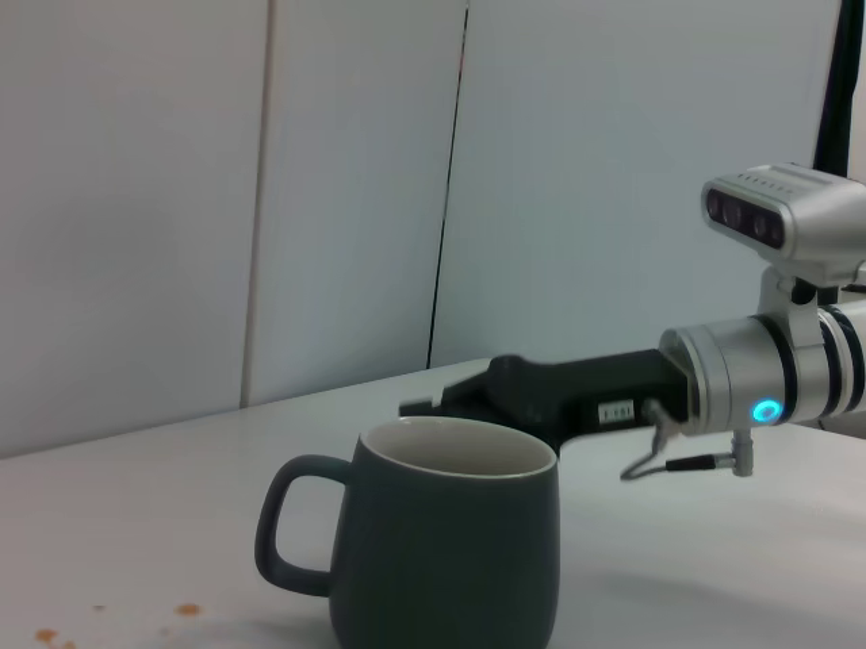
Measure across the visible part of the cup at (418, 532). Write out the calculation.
Real span: about 12.2 cm
Endpoints: (257, 532), (558, 532)
Apparent span = 558 - 257 = 301 px
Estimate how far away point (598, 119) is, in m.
0.866
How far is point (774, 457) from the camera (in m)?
0.688
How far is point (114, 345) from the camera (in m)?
0.560
